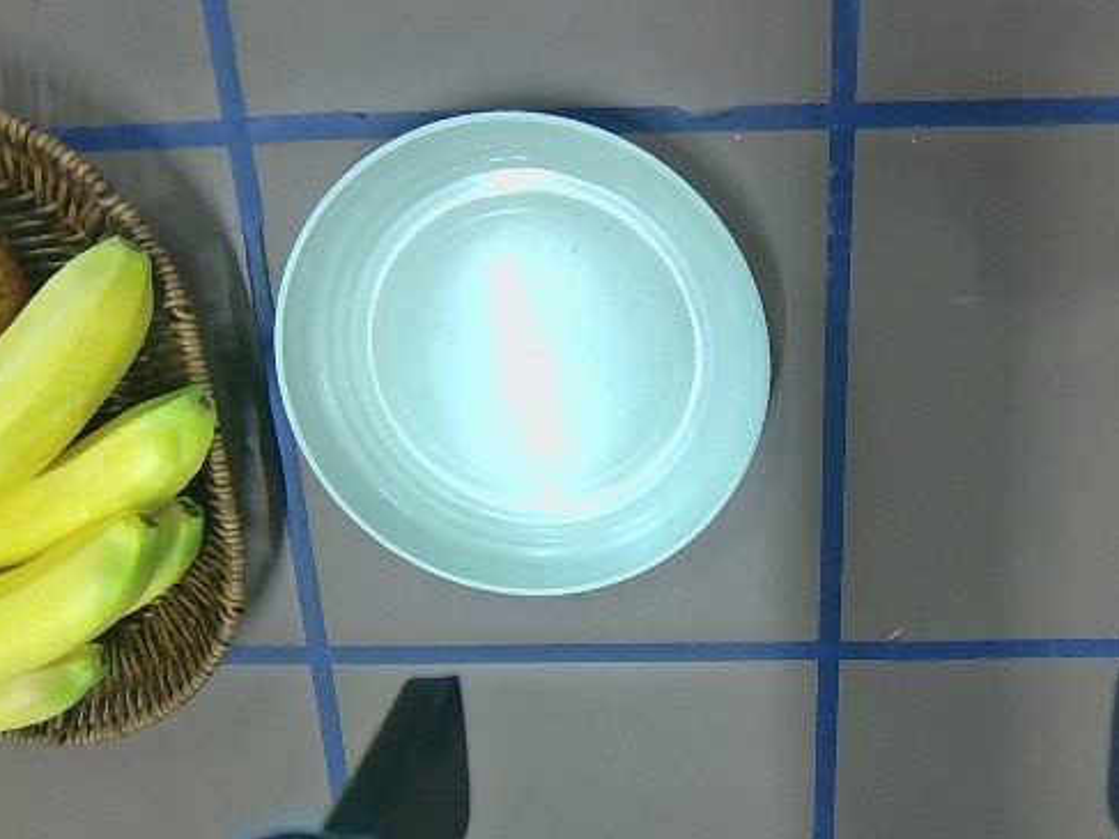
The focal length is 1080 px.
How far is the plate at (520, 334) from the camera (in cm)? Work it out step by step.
Actual size ≈ 19.5 cm
Edge pixels: (276, 353), (768, 353)
Size in the image = 768 - 276 = 492 px
Distance from the camera = focal length * actual size / size in the image = 1080 * 19.5 / 492 = 42.8 cm
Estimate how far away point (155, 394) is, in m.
0.441
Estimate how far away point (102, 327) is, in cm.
38.4
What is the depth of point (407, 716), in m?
0.130
